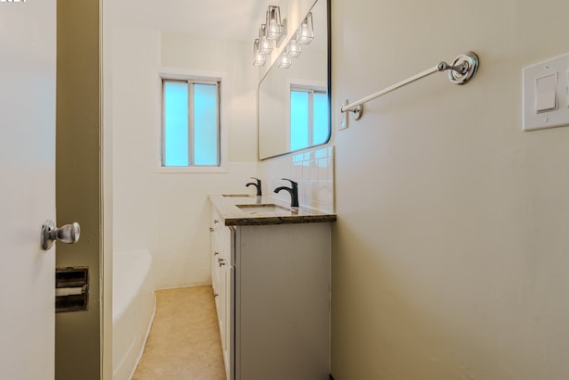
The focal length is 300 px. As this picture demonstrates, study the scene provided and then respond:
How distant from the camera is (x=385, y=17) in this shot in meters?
1.08

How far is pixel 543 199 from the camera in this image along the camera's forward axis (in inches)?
24.0

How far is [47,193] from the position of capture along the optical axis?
0.66m

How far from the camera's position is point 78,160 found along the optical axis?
971 mm

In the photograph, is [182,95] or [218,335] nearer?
[218,335]

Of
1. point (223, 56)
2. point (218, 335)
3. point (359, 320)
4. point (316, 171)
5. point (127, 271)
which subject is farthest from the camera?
point (223, 56)

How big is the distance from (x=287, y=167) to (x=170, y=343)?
147 centimetres

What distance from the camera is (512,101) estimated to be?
0.66 meters

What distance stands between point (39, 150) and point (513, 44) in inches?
41.0

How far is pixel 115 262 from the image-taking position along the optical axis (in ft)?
8.81

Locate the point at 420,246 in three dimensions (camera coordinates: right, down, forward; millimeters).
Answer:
(427, 177, 942)

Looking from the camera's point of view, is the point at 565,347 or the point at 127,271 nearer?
the point at 565,347

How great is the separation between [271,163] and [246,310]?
5.08 ft

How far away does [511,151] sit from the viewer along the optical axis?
0.66 m

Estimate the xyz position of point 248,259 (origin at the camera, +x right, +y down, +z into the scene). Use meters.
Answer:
(-0.17, 0.33, 1.38)

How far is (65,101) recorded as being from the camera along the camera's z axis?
3.14 feet

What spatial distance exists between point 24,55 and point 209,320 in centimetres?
220

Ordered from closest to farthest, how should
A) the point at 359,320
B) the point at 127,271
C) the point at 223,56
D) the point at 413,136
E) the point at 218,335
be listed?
1. the point at 413,136
2. the point at 359,320
3. the point at 218,335
4. the point at 127,271
5. the point at 223,56

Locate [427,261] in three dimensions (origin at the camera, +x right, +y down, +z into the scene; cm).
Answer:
(44, 22, 91)

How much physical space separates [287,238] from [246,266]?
0.23 m

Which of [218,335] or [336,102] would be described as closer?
[336,102]

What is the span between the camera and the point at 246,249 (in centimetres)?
138

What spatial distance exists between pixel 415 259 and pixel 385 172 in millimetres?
325
